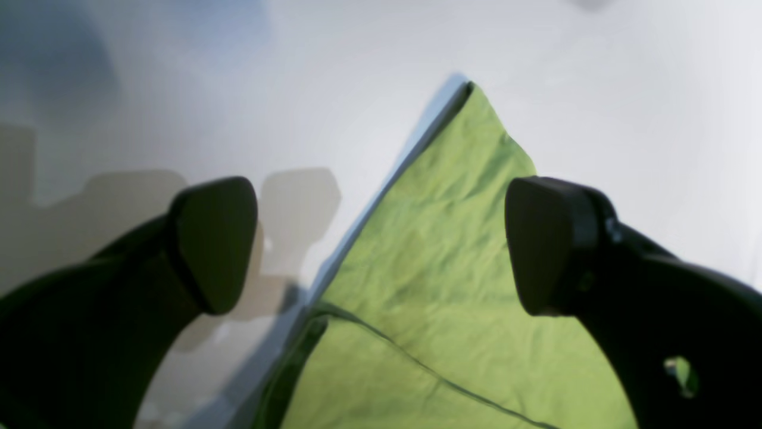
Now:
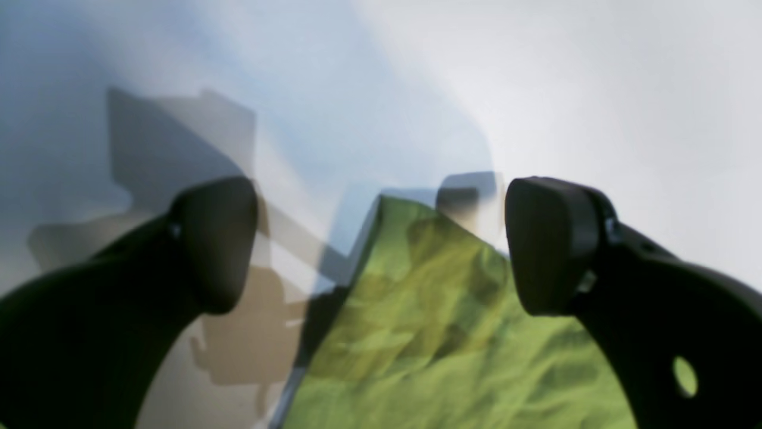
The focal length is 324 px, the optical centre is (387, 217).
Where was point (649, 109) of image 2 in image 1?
[583, 83]
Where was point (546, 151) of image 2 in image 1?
[541, 86]
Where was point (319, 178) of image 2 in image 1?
[434, 55]
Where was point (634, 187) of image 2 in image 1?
[572, 121]
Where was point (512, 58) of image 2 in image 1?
[536, 32]
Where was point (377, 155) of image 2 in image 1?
[466, 54]
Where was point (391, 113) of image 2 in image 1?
[479, 35]
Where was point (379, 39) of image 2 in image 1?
out of view
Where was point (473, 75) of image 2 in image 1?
[519, 33]
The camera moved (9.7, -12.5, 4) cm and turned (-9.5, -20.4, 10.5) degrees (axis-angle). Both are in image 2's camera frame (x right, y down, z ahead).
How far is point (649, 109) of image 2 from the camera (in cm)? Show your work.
Match in image 1: (583, 83)
Lens distortion: small
Corrected for the turn = (583, 83) rotated by (9.5, 20.4, -10.5) degrees = (785, -122)
Disparity in y = -122 − 109 = -231 px
Pixels from centre = -122 − 217 = -339 px
Depth = (focal length × move down − pixels from centre × move ahead) ÷ disparity = (324 × (-12.5) − (-339) × 4) ÷ (-231) = (-4050 − (-1356)) ÷ (-231) = -2694 ÷ (-231) = 11.7 cm
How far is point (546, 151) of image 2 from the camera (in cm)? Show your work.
Match in image 1: (541, 86)
Lens distortion: small
Corrected for the turn = (541, 86) rotated by (9.5, 20.4, -10.5) degrees = (703, -86)
Disparity in y = -86 − 151 = -237 px
Pixels from centre = -86 − 217 = -303 px
Depth = (focal length × move down − pixels from centre × move ahead) ÷ disparity = (324 × (-12.5) − (-303) × 4) ÷ (-237) = (-4050 − (-1212)) ÷ (-237) = -2838 ÷ (-237) = 12.0 cm
